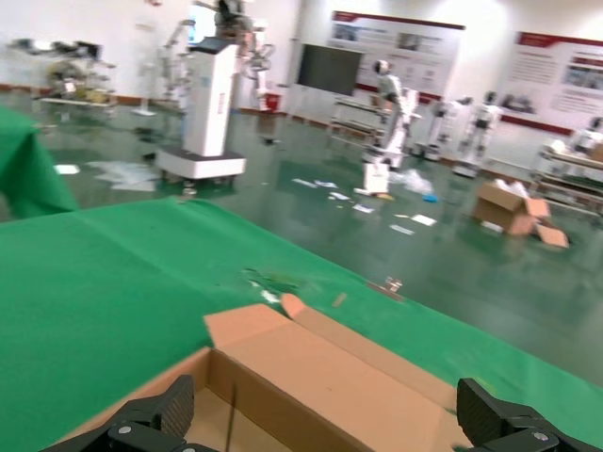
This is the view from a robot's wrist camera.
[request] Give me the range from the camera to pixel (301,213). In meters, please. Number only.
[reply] 3.16
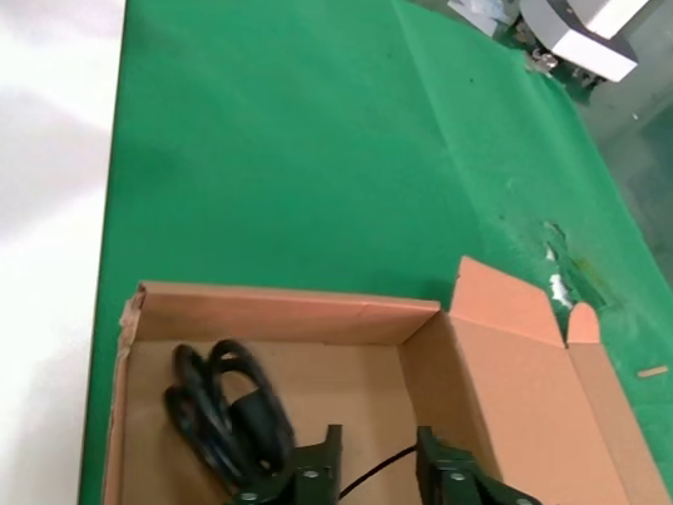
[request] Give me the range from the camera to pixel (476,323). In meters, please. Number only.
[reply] 0.32
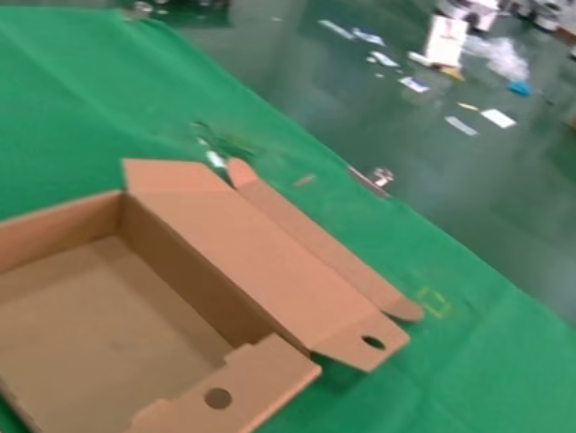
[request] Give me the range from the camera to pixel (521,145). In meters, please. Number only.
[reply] 3.42
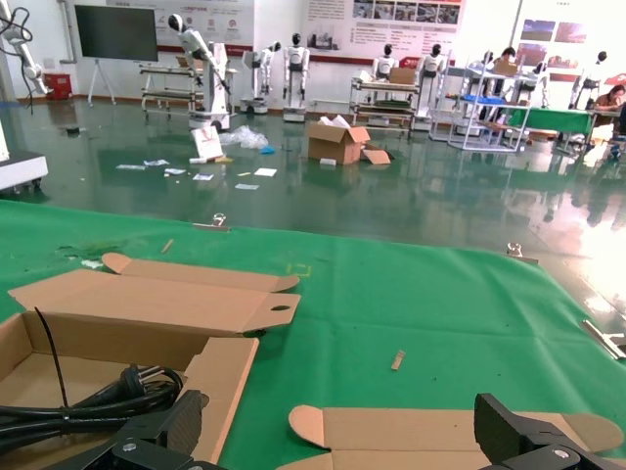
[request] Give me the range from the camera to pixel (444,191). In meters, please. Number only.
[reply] 3.73
